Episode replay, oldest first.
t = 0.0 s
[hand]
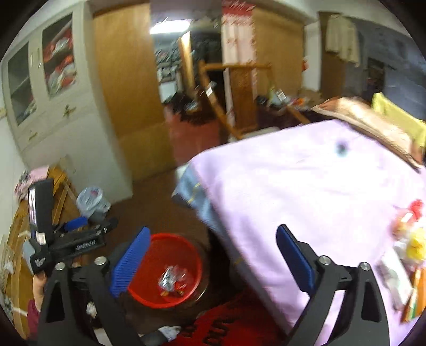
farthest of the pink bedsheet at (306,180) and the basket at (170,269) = basket
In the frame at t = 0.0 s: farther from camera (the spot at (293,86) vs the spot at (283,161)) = spot at (293,86)
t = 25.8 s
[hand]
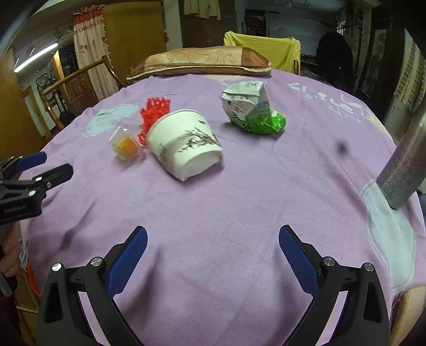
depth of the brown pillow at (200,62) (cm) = 49.2
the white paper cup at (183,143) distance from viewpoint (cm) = 16.6
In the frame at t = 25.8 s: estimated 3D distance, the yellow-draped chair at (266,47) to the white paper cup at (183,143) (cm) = 122.3
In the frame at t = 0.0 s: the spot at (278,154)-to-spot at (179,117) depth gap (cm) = 313.7
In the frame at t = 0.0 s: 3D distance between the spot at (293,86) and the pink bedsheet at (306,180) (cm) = 243.5
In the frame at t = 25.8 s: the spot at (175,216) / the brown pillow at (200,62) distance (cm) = 58.7
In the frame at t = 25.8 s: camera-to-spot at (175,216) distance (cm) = 15.3
